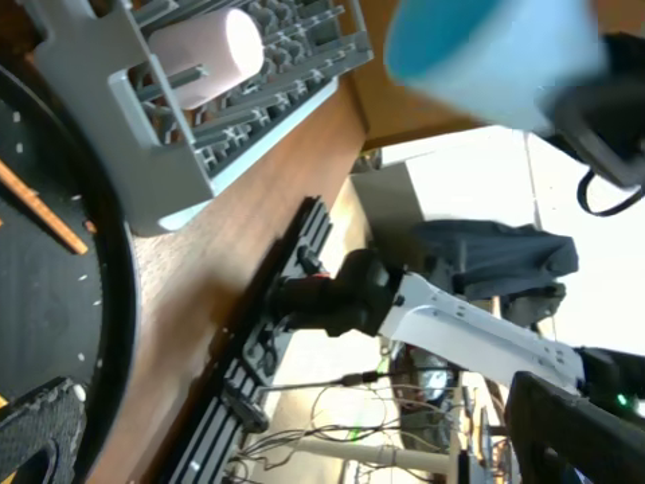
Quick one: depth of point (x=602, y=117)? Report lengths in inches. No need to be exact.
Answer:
Depth: 9 inches.
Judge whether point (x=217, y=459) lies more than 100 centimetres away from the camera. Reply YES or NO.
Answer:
NO.
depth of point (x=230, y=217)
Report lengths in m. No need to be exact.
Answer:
Looks like 0.51 metres.
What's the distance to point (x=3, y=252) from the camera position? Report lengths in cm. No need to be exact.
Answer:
Its depth is about 28 centimetres.
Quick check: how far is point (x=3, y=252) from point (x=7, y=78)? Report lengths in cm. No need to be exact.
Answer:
It's about 12 centimetres.
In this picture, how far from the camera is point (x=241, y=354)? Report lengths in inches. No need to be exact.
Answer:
I'd estimate 18 inches.
